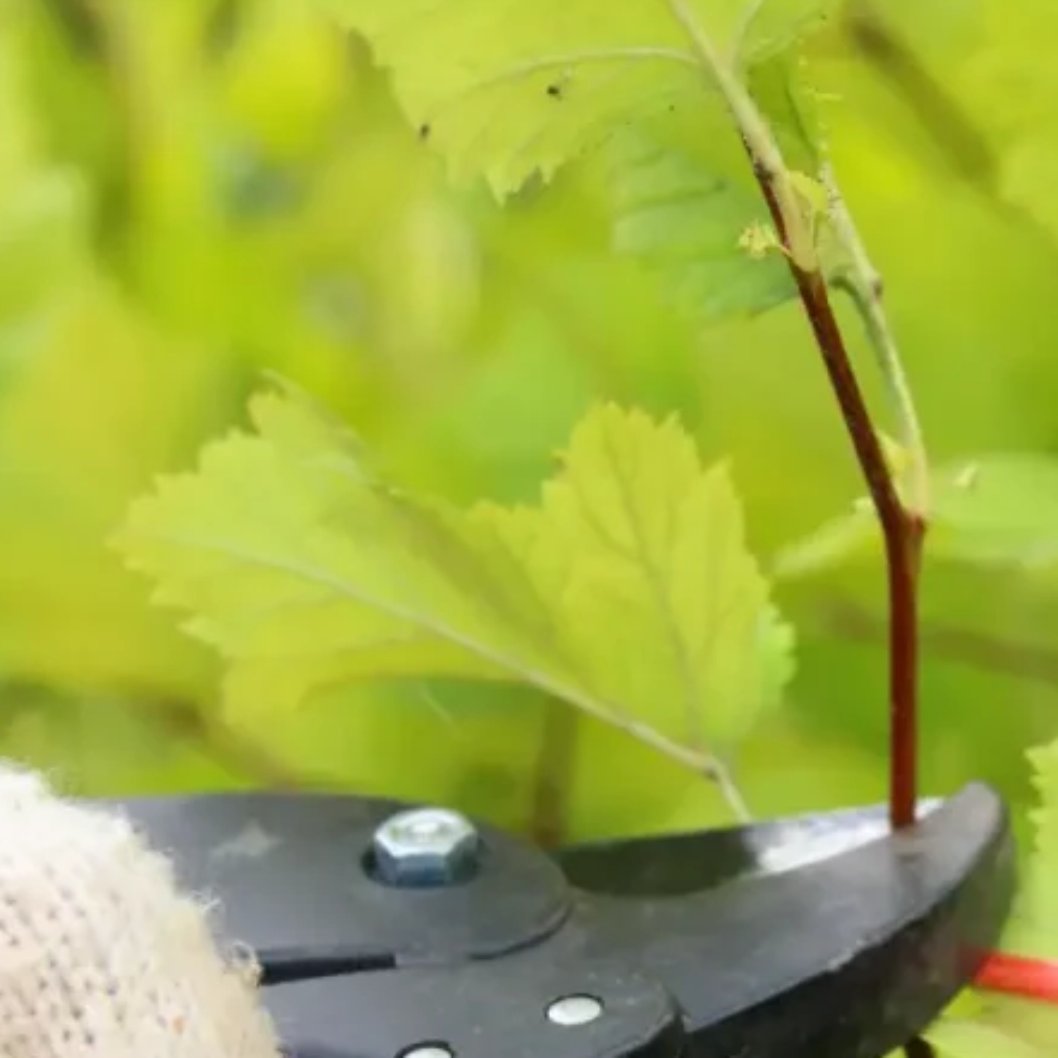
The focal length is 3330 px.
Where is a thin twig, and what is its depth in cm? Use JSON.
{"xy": [881, 500], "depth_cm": 37.9}
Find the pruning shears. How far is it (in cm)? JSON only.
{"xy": [574, 999], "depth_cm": 38.8}
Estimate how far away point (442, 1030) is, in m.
0.386
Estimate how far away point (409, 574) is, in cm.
42.5
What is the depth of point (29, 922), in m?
0.371
